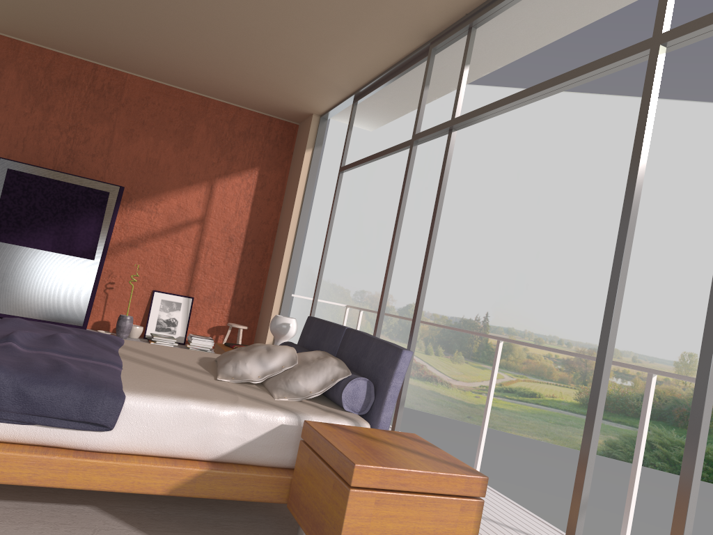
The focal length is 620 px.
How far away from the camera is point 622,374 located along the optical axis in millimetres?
21234

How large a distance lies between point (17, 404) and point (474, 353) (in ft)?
70.2

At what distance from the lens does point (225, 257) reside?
733 centimetres

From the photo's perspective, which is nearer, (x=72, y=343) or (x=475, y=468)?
(x=72, y=343)

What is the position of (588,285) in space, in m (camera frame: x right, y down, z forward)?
(8.24, 0.63, 21.90)

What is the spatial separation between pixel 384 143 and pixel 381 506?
76.8ft

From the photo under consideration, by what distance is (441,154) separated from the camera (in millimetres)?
24093

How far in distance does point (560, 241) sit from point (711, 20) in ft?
68.9

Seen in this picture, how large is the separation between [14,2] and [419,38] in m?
3.70

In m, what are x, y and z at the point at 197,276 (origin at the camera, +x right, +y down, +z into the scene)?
(-1.86, 0.10, 7.21)

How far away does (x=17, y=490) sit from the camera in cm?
277

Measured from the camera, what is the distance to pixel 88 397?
2.47 metres

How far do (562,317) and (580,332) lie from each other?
784 millimetres

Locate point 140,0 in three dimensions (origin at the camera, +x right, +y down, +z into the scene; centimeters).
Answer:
(-173, -214, 495)

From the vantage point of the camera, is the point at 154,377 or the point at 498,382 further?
the point at 498,382

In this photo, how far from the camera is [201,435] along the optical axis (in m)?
2.67

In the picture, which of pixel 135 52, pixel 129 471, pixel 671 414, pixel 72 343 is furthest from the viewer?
pixel 671 414

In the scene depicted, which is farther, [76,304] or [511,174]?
[511,174]

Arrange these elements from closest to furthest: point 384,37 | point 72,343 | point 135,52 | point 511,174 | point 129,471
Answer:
point 129,471, point 72,343, point 384,37, point 135,52, point 511,174

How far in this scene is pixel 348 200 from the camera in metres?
25.0

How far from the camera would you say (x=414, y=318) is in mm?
4038

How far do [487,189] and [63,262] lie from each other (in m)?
19.1

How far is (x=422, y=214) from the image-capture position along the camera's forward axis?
78.9ft
